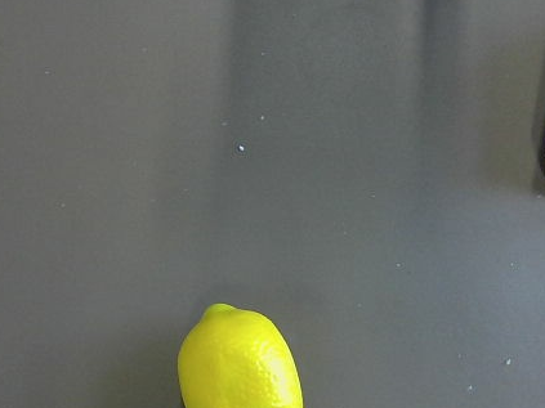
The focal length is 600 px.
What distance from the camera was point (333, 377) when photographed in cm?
35.1

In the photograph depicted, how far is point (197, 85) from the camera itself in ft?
1.255

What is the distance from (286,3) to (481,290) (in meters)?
0.219

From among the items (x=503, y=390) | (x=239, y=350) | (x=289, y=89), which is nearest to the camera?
(x=239, y=350)

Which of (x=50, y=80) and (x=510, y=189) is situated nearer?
(x=510, y=189)

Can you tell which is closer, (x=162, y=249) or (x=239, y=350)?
(x=239, y=350)

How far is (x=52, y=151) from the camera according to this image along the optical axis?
14.96 inches

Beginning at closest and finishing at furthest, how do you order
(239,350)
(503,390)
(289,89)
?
(239,350)
(503,390)
(289,89)

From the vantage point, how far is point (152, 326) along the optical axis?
36.1cm

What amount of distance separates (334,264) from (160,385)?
12.6 cm

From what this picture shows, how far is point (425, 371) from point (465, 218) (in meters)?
0.094

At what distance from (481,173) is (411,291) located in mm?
85

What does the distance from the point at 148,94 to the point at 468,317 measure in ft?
0.790

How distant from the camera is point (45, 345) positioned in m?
0.362

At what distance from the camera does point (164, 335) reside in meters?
0.360

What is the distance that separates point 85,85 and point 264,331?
19.9cm

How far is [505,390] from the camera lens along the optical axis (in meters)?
0.346

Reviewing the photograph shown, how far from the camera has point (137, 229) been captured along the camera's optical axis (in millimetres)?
370

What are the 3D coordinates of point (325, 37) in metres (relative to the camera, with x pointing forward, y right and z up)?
(0.384, 0.034, 0.107)

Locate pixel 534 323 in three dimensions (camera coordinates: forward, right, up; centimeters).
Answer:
(35.0, 15.4, -7.0)

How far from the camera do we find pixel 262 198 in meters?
0.370

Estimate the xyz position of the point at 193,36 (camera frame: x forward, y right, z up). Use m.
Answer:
(0.387, -0.051, 0.109)

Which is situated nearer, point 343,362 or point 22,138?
point 343,362
